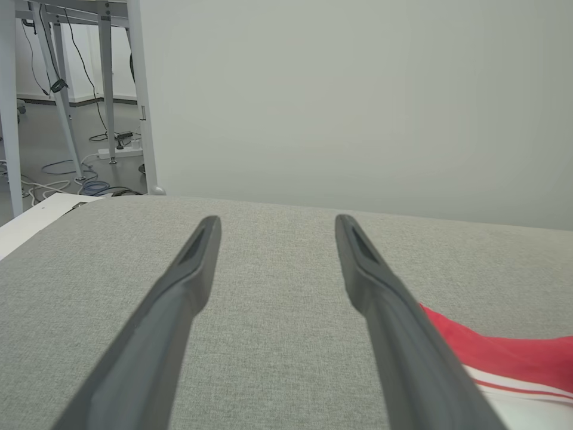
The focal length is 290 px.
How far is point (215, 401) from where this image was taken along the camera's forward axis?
21.7 cm

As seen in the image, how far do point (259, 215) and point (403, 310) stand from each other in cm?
39.8

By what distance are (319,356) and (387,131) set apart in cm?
54.7

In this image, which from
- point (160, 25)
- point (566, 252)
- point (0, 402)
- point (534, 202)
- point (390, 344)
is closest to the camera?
point (390, 344)

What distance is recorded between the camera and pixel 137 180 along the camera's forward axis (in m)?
1.358

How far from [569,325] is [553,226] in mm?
576

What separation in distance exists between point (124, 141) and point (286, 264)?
176.1 cm

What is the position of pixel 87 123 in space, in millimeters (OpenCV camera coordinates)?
(-1535, -709, 2105)

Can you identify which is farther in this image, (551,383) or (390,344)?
(551,383)

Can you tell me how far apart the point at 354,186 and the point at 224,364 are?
0.573m

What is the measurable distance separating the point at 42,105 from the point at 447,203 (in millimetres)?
3416

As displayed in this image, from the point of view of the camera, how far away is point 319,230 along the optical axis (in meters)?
0.431

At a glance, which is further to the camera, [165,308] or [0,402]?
[0,402]

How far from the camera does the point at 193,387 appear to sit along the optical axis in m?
0.222

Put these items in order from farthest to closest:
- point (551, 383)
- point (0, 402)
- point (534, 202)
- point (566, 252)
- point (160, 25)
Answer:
point (534, 202)
point (160, 25)
point (566, 252)
point (551, 383)
point (0, 402)

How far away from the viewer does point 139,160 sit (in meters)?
1.580

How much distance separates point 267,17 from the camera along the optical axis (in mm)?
561

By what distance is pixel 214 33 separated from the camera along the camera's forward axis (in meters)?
0.580

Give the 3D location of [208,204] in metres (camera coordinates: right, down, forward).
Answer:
(-0.130, -0.018, 0.482)

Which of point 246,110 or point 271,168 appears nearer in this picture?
point 246,110

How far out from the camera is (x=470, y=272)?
37.7cm

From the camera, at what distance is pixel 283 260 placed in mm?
358

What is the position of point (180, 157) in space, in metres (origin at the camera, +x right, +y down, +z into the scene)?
(-0.271, -0.148, 0.728)
